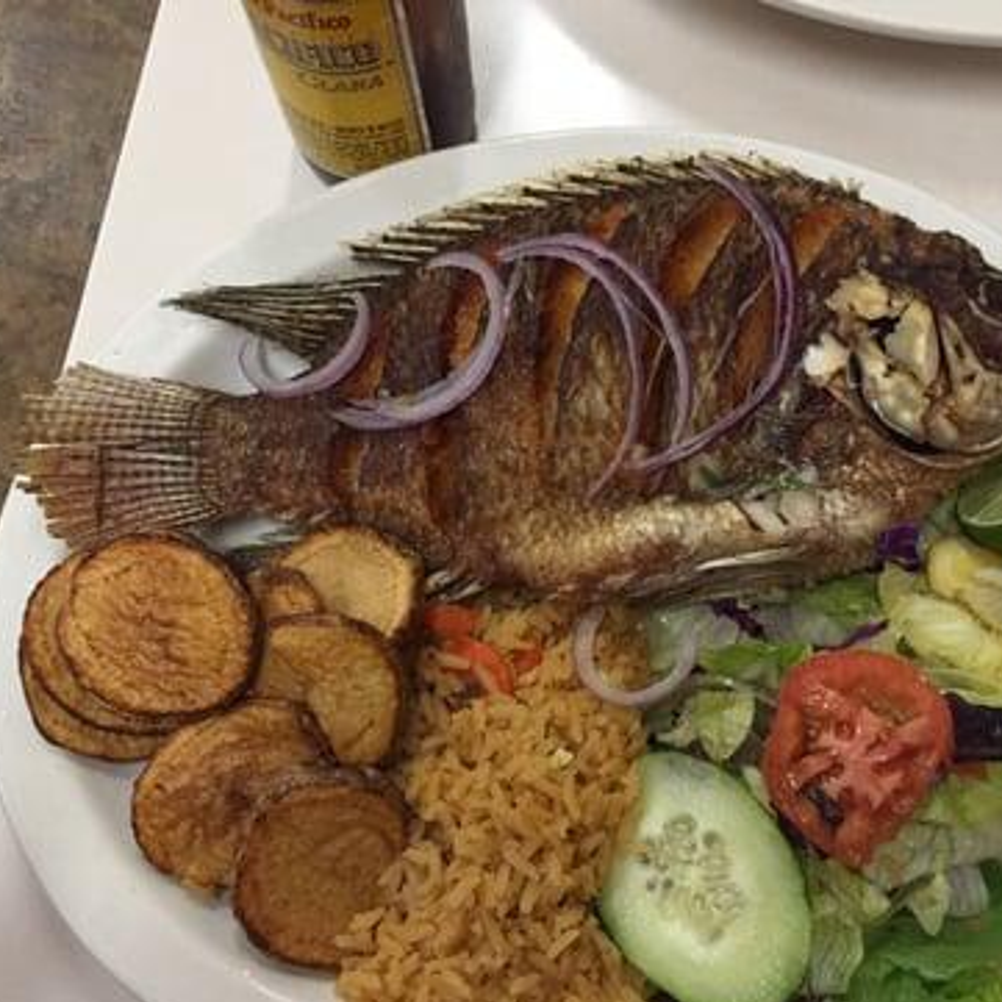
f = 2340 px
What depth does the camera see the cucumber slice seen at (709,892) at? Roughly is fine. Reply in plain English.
Approximately 24 inches.
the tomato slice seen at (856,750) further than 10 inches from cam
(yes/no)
yes
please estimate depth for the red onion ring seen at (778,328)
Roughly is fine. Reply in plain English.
Roughly 24 inches.
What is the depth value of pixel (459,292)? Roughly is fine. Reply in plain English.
25 inches, roughly.
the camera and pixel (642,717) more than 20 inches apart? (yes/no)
yes
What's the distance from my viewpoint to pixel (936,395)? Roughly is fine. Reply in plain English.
24 inches from the camera.
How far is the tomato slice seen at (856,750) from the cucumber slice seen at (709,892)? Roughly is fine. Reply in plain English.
It comes to 2 inches.
